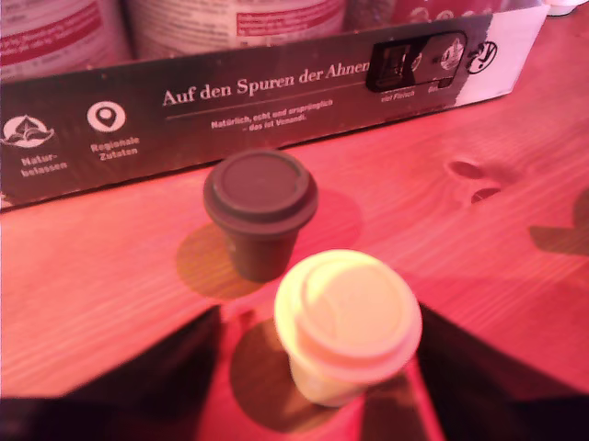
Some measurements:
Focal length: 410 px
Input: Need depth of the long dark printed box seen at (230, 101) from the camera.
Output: approximately 16.8 cm
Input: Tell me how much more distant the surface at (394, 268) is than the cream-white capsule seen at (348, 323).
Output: approximately 6.3 cm
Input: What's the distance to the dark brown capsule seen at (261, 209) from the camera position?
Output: approximately 11.9 cm
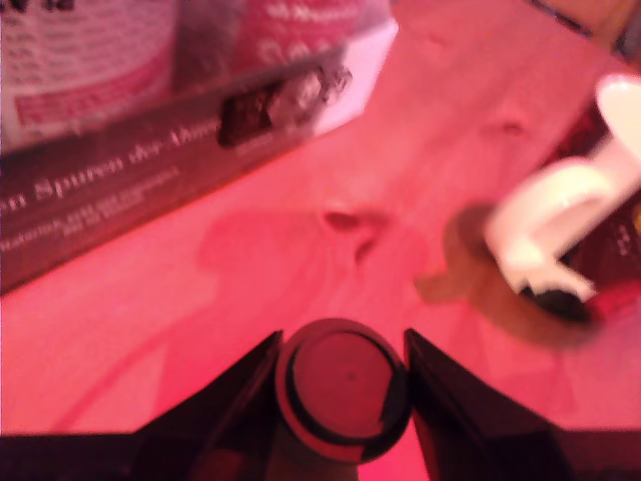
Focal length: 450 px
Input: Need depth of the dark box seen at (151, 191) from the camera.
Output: approximately 15.4 cm
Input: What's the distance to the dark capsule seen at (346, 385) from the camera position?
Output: approximately 10.2 cm
